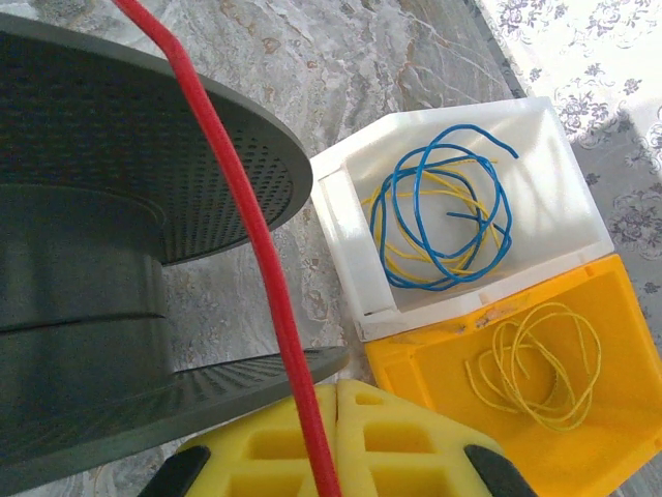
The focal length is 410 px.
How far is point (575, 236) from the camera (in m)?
0.287
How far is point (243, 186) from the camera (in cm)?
6.3
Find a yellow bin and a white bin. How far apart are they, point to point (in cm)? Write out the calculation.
Yellow bin: pixel (590, 468), depth ≈ 23.9 cm
White bin: pixel (560, 233), depth ≈ 29.8 cm
Gap across the image ≈ 14.3 cm
Depth gap = 29.8 - 23.9 = 5.9 cm
Distance = √(gap across the image² + depth gap²) = √(14.3² + 5.9²) = 15.5 cm
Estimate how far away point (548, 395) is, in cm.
31.3
